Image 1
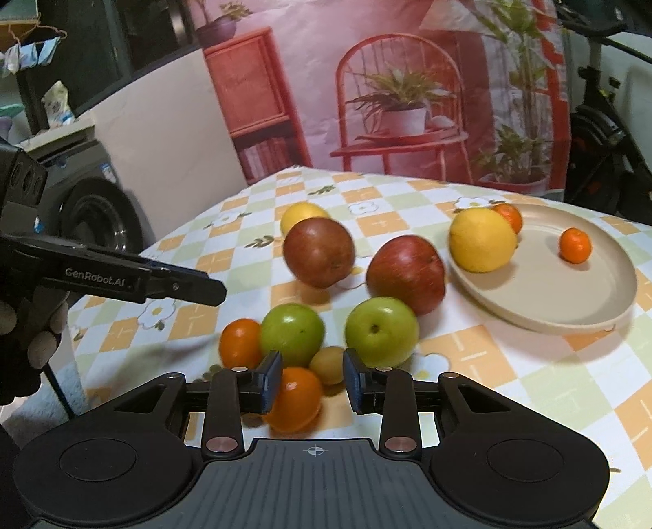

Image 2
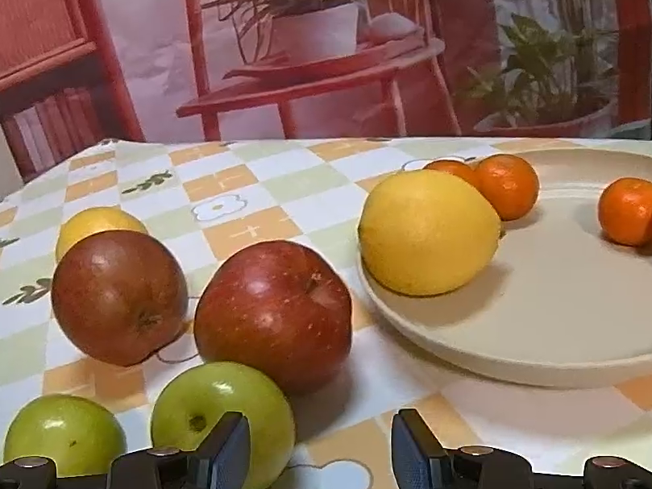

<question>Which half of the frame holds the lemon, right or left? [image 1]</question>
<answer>Right</answer>
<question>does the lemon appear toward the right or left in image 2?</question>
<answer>Right</answer>
